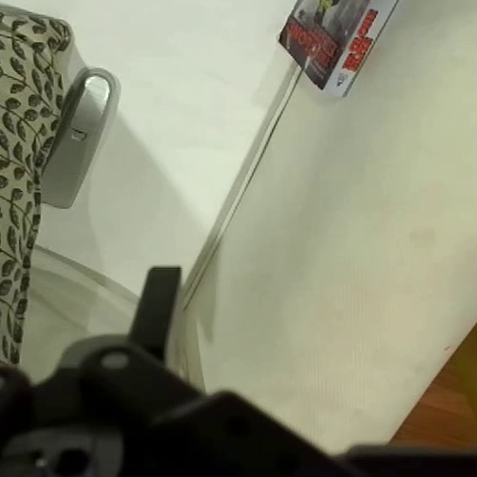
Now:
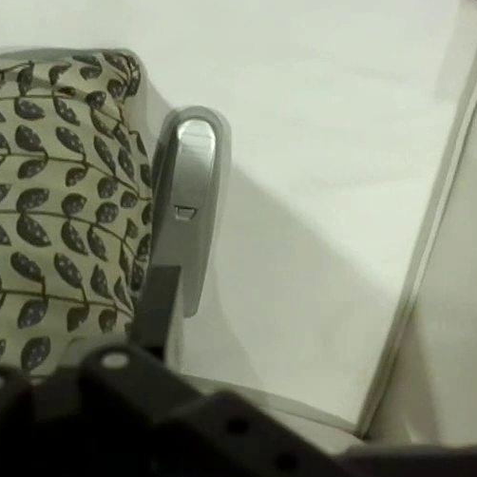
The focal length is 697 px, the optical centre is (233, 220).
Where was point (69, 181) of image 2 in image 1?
[12, 91]
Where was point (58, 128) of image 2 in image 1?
[12, 58]
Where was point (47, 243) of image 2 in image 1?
out of view
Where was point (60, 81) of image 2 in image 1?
[18, 30]
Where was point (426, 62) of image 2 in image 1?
[250, 78]
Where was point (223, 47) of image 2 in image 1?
[127, 36]
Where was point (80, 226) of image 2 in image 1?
[13, 119]
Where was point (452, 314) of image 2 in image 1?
[238, 245]
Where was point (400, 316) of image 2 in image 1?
[209, 246]
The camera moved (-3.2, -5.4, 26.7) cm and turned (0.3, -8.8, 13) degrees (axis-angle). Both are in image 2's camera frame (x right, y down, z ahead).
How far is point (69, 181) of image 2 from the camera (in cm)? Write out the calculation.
Same point in image 1: (12, 91)
Lens distortion: small
With the camera's turn undone = (12, 91) rotated by (-0.3, 8.8, -13) degrees = (103, 139)
Parallax in y = 139 - 181 = -42 px
Pixels from centre = 139 - 220 = -81 px
Depth = (focal length * move down - pixels from centre * move ahead) / parallax = (697 * (-5.4) - (-81) * 26.7) / (-42) = (-3763.8 - (-2162.7)) / (-42) = -1601.1 / (-42) = 38.1 cm
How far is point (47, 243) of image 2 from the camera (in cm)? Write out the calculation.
Same point in image 1: out of view, so can't triangulate
Depth by eye: about 35.0 cm
